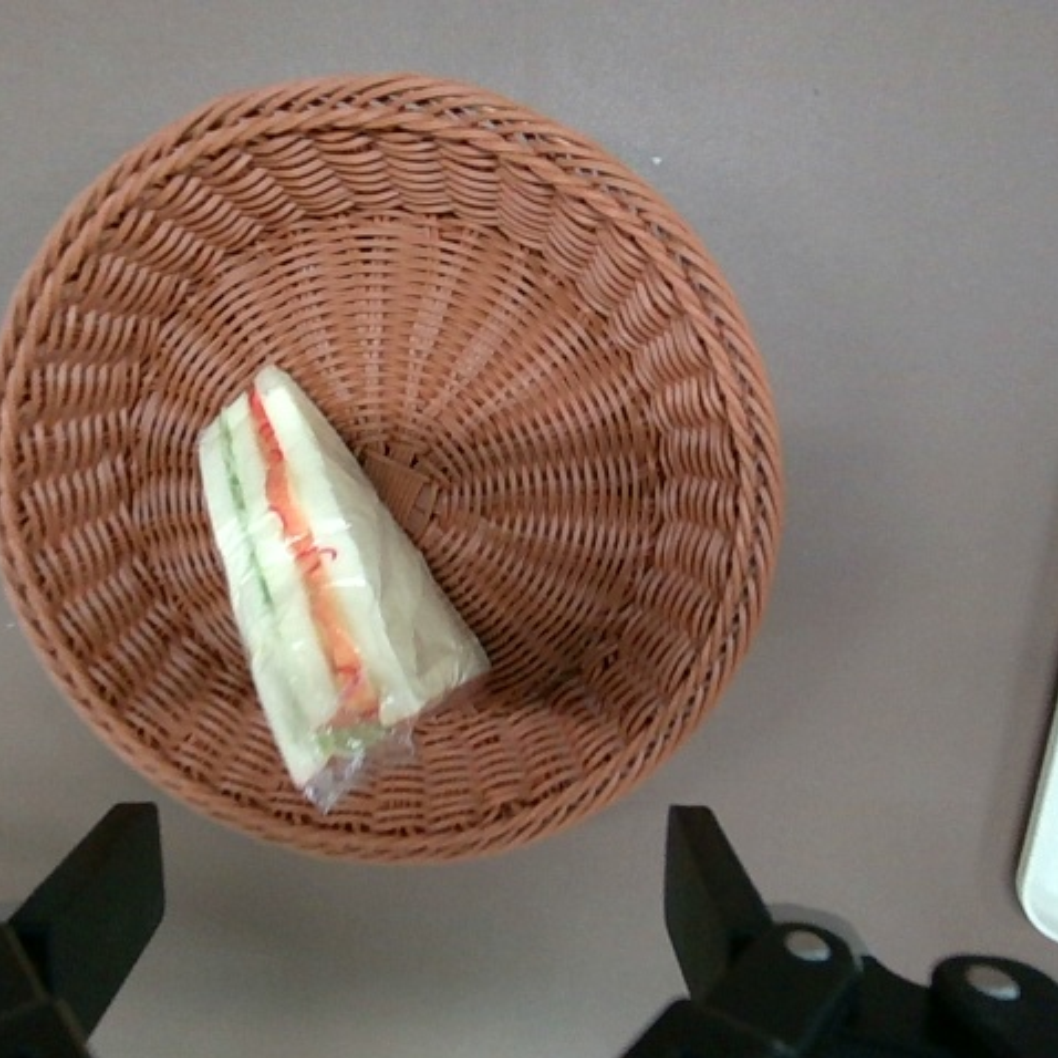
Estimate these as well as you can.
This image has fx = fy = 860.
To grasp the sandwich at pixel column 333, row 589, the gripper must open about 2.6 inches.
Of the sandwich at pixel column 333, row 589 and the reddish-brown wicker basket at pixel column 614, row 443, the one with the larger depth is the reddish-brown wicker basket.
